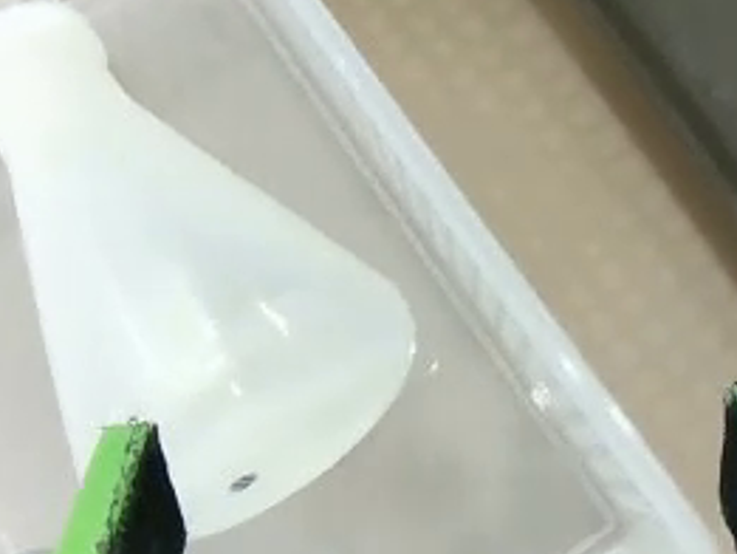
Q: Need depth of the spot at pixel (422, 238) from the camera. Tell me briefly.
A: 32.9 cm or so.
Q: What depth does the camera see the spot at pixel (696, 244) at? Tell me briefly.
A: I'd estimate 32.0 cm.
Q: Does the spot at pixel (151, 309) lie farther from the camera than the spot at pixel (433, 445)?
A: No.
Q: Taking 14 cm as the threshold, is the spot at pixel (506, 46) beyond it from the camera?
A: Yes.
Q: Find the depth of the spot at pixel (588, 504). Tell me briefly.
A: 31.6 cm from the camera.
